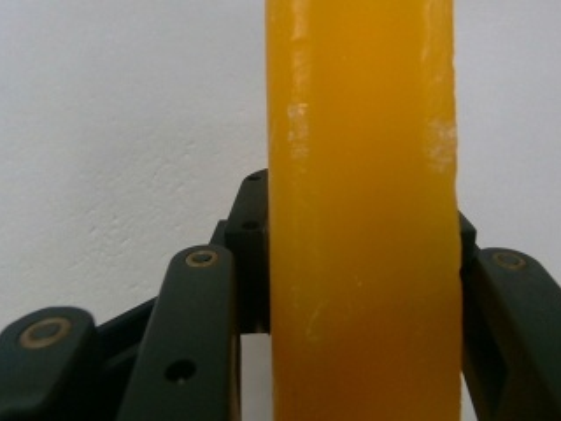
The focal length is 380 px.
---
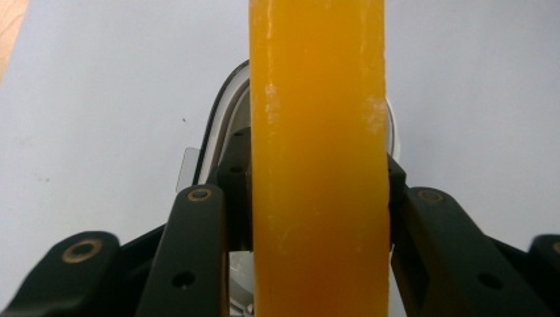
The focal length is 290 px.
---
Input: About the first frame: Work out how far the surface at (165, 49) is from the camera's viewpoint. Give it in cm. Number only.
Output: 16
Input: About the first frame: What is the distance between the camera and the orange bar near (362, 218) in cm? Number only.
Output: 7
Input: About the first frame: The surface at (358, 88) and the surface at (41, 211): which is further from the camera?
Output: surface at (41, 211)
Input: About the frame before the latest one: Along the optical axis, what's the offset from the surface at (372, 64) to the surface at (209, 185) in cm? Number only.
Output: 8
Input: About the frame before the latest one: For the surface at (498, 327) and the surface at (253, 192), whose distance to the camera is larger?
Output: surface at (253, 192)
